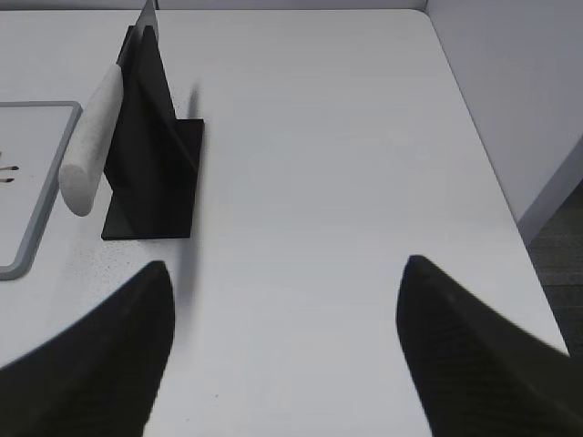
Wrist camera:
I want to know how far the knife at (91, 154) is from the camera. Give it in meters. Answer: About 0.268 m
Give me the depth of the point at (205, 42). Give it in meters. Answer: About 0.591 m
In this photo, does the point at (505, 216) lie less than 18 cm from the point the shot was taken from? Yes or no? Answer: No
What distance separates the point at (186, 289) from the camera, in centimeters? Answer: About 37.4 cm
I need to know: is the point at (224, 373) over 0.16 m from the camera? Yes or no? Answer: Yes
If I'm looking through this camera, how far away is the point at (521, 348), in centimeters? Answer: About 7.7 cm
